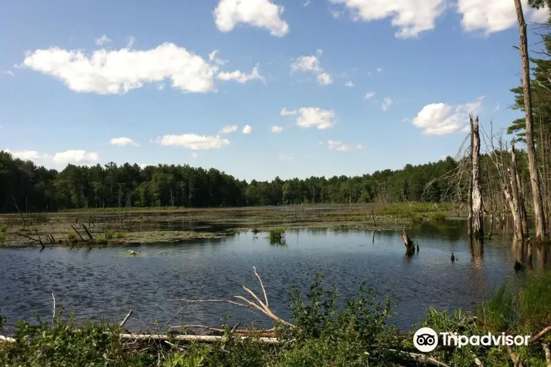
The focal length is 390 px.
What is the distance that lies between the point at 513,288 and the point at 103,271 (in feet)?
52.7

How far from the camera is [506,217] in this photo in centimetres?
4441

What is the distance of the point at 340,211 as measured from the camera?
7050 centimetres

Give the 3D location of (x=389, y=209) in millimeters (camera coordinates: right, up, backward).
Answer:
(15331, -3512, -52750)

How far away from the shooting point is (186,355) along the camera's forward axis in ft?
19.3

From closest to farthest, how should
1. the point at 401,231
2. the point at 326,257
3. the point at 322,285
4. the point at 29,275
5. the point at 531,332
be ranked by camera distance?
the point at 531,332
the point at 322,285
the point at 29,275
the point at 326,257
the point at 401,231

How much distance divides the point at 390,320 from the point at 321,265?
27.5 ft

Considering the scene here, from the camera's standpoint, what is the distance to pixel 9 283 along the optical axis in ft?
50.8

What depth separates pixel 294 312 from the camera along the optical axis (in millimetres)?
6316

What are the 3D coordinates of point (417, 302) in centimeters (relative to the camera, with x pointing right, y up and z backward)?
(404, -339, -1114)

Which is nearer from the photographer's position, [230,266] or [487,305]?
[487,305]

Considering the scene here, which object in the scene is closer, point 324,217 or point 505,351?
point 505,351

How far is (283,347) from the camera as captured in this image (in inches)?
232

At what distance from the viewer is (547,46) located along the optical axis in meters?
21.2

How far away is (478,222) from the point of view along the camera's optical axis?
25.2 m

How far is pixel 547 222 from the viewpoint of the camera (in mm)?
22688

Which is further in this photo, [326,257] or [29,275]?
[326,257]

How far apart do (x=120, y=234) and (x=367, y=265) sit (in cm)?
1988

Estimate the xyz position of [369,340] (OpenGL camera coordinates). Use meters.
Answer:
(1.34, -2.23, -5.56)

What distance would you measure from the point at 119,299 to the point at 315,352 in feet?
30.6

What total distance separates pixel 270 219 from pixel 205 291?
40311 millimetres

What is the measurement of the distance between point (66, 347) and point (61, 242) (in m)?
26.4

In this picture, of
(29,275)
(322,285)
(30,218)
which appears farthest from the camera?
(30,218)
